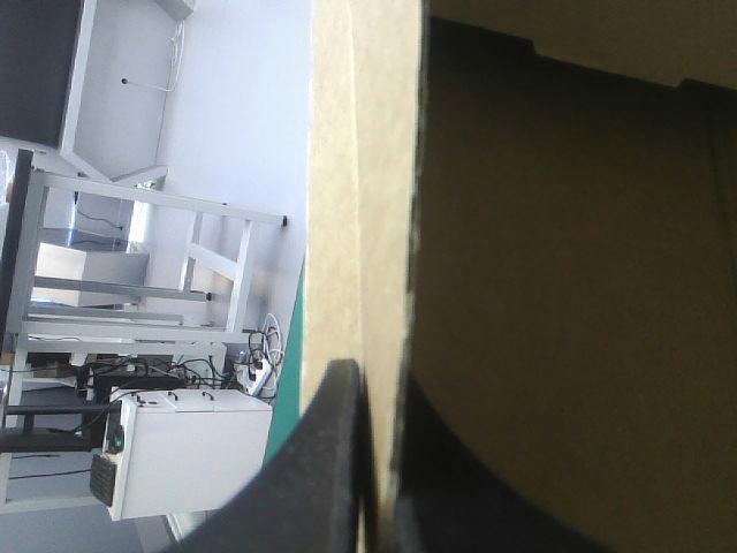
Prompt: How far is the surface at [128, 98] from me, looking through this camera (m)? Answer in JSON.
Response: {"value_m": 3.92}

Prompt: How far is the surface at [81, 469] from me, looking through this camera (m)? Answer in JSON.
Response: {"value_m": 2.64}

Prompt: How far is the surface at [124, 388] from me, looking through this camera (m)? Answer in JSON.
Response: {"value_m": 2.54}

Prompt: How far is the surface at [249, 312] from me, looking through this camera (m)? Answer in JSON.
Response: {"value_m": 2.67}

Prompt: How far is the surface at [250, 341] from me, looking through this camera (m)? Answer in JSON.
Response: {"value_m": 2.63}

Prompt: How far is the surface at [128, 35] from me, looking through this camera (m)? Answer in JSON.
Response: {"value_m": 3.93}

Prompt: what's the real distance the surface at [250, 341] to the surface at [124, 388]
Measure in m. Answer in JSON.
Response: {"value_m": 0.57}

